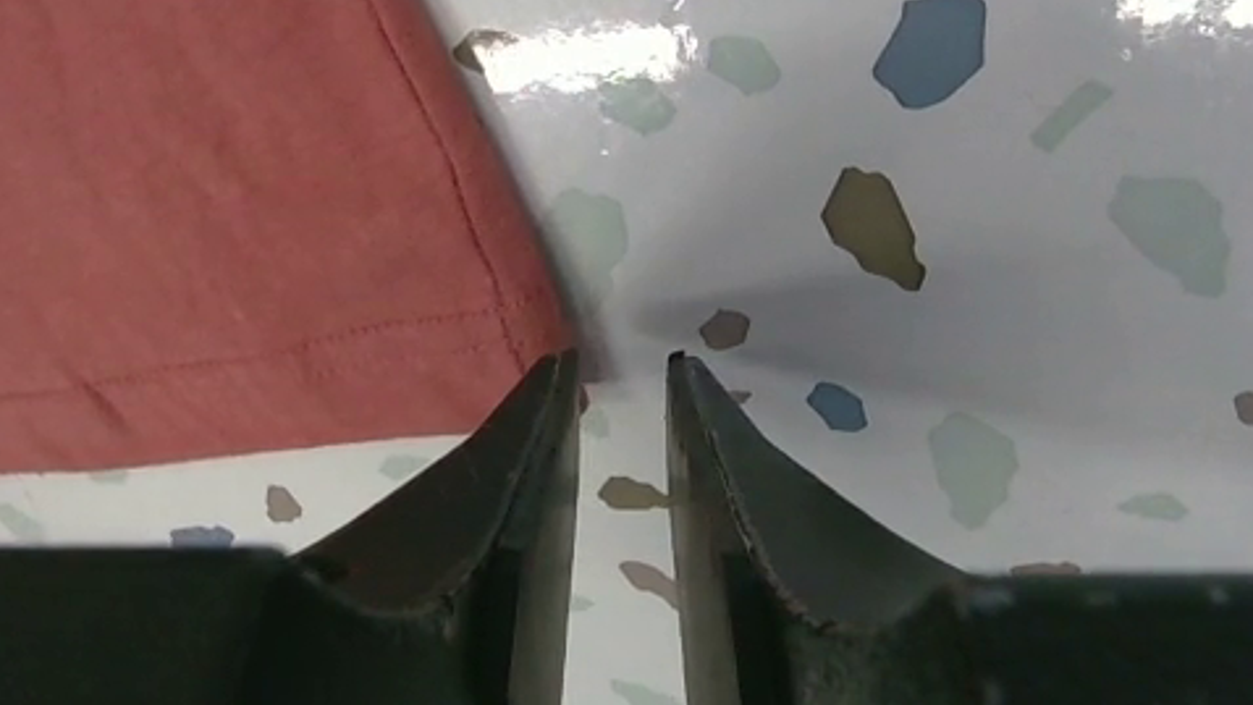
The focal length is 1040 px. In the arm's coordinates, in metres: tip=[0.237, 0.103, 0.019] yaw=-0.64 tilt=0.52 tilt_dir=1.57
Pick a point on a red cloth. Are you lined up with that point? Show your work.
Red cloth: pixel (140, 184)
Where the gripper would land: (646, 335)
Offset right in the picture ≈ -0.092 m
Offset up in the picture ≈ 0.014 m
Picture right, in the arm's axes = (cos(yaw), sin(yaw)) = (cos(-0.64), sin(-0.64)) = (0.802, -0.597)
Picture up, in the arm's axes = (-sin(yaw), cos(yaw)) = (0.597, 0.802)
Move = offset right × picture right + offset up × picture up = -0.092 × (0.802, -0.597) + 0.014 × (0.597, 0.802) = (-0.065, 0.066) m
Target = tip + move = (0.237, 0.103) + (-0.065, 0.066) = (0.172, 0.169) m
Distance to move = √((-0.065)² + 0.066²) = 0.093 m
Lined up (within 0.02 m)? 0.093 ≥ 0.02, so no
